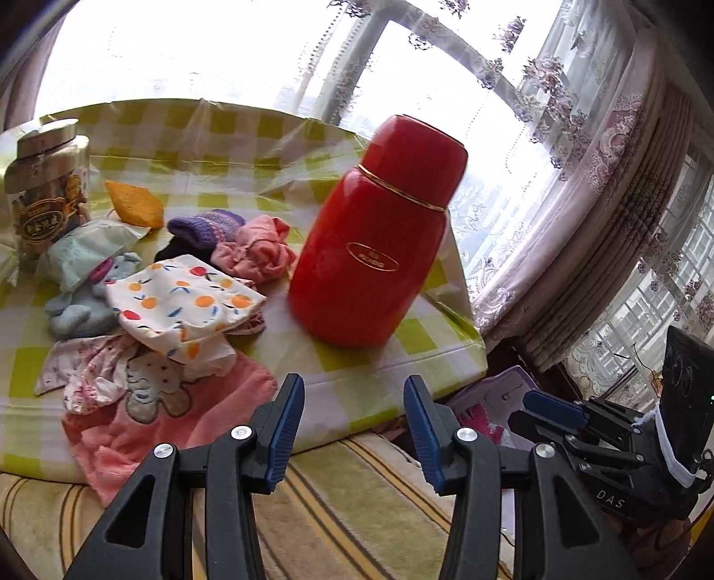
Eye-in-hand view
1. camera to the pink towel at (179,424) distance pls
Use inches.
6.2
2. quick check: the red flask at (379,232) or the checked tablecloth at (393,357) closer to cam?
red flask
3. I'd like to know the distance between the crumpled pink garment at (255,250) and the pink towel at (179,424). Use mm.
193
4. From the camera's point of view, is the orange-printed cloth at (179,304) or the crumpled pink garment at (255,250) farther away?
crumpled pink garment
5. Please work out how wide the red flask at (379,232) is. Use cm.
11.6
